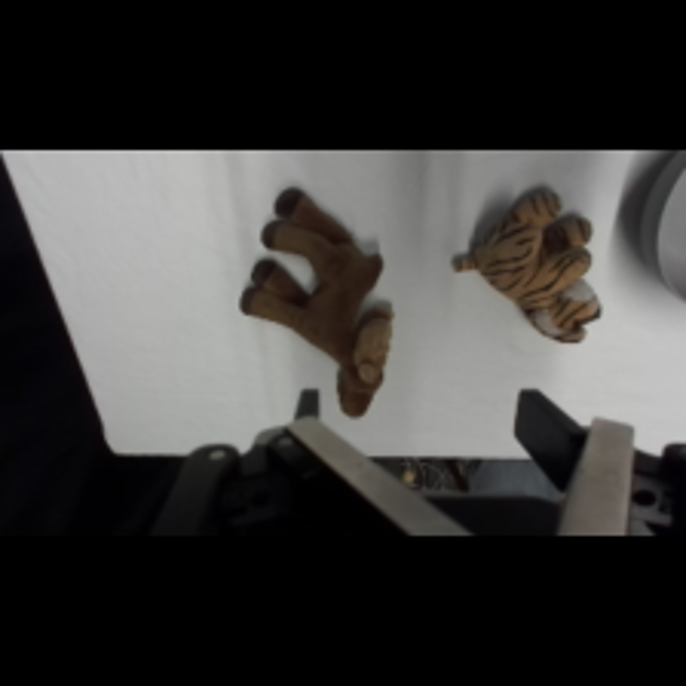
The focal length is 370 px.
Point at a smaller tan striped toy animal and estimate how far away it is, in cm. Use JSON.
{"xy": [537, 264], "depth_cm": 32.1}
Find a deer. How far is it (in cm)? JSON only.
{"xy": [323, 292], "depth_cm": 35.4}
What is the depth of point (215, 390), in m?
0.472
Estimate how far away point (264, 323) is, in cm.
42.8
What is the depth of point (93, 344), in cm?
45.7
